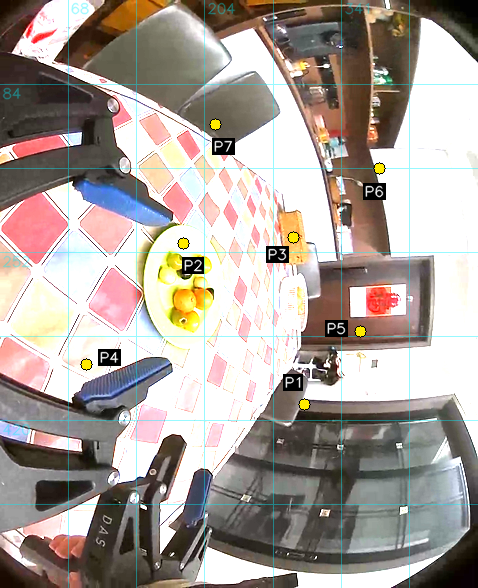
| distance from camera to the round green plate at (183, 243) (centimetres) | 40 |
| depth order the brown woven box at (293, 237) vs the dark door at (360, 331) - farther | dark door |
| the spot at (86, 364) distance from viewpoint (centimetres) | 24 |
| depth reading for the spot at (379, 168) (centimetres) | 145 |
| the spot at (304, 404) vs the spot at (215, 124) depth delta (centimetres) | 95 |
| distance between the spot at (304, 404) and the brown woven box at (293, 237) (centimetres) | 159 |
